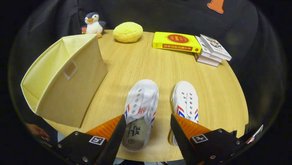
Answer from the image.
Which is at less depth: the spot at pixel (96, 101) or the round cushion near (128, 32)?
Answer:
The spot at pixel (96, 101).
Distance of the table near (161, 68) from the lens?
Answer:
0.381m.
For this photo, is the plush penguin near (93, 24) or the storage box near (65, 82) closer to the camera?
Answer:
The storage box.
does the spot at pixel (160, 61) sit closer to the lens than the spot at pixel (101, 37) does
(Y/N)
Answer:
Y.
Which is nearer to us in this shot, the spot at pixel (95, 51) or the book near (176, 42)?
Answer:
The spot at pixel (95, 51).
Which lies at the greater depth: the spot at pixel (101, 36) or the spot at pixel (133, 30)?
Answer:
The spot at pixel (101, 36).
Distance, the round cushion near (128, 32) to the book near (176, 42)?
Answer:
0.252m.
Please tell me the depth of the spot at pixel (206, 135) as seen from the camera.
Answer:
0.067m.
